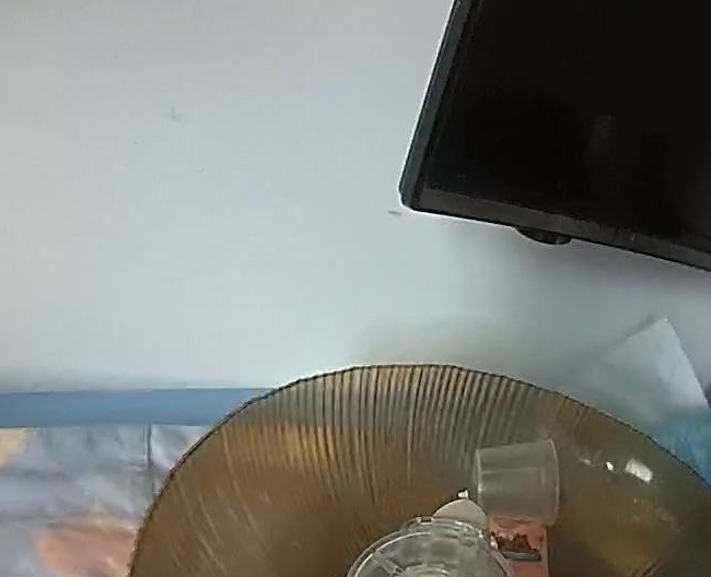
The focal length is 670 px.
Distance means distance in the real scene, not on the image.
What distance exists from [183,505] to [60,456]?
0.365 feet

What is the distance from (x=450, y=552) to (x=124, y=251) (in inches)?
9.64

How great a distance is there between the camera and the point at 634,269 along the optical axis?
0.418 metres

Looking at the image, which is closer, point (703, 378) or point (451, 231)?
point (451, 231)

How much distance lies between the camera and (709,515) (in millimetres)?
279

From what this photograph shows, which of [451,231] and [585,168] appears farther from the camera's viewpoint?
[451,231]

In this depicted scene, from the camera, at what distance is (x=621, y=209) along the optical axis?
0.265m

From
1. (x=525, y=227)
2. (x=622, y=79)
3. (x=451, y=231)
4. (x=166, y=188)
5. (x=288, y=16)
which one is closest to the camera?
(x=622, y=79)

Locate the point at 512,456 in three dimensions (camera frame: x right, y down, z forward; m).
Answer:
(0.074, 0.078, 0.305)

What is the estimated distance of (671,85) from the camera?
9.43 inches

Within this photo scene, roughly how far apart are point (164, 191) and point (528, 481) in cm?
22.3

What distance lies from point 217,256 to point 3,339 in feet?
0.402

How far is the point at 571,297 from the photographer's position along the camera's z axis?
0.417m

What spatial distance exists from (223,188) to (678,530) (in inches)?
11.05

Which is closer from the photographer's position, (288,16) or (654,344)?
(288,16)

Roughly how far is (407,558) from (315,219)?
0.234 metres

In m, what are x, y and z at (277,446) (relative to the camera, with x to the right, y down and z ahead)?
(-0.032, 0.063, 0.266)

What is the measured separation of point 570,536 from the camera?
11.86 inches

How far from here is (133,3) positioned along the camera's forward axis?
27.1cm

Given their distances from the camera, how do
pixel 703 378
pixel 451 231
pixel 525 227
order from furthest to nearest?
pixel 703 378, pixel 451 231, pixel 525 227

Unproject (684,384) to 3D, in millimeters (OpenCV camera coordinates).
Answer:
(211, 53, 395)

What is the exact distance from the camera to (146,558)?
0.603ft

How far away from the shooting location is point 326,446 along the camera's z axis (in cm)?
28.5
